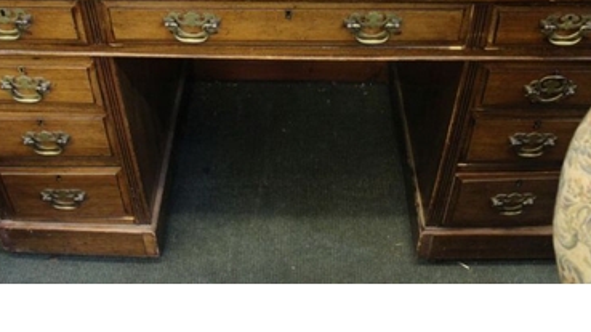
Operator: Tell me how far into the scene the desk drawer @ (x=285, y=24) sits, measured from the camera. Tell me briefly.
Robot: Measured from the camera, the desk drawer @ (x=285, y=24) is 1.66 m away.
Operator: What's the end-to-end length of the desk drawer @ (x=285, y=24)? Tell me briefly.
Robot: Taking its longest dimension, the desk drawer @ (x=285, y=24) measures about 0.59 m.
